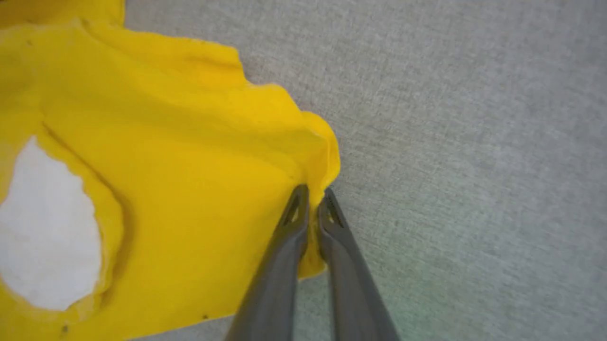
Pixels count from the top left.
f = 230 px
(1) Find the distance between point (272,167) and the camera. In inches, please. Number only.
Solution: 3.8
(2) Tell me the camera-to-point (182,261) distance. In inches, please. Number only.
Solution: 3.9
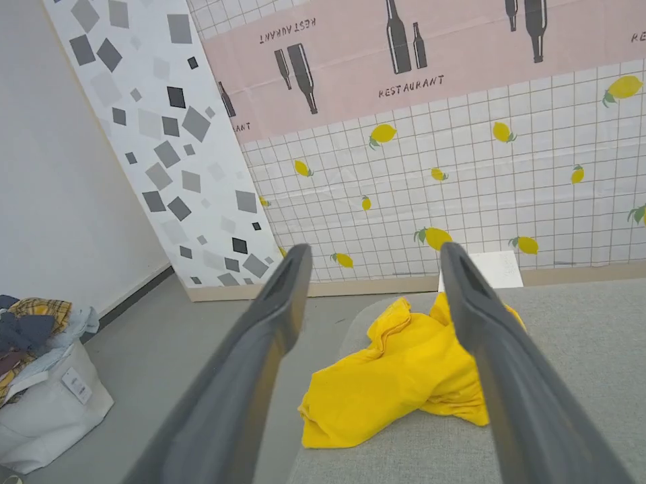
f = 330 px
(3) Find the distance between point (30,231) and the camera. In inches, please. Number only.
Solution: 52.7
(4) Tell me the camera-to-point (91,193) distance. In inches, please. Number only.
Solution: 60.2
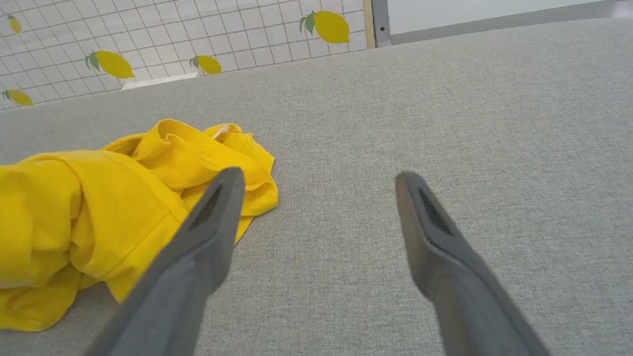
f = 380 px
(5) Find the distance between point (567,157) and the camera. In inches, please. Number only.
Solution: 10.3
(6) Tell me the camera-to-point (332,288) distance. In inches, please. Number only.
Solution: 8.8
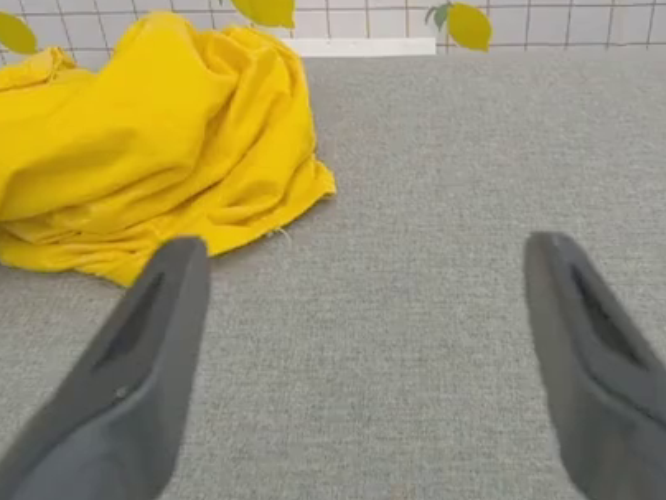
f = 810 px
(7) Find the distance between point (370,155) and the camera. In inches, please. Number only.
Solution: 14.9
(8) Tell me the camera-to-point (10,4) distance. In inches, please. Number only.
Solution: 39.3
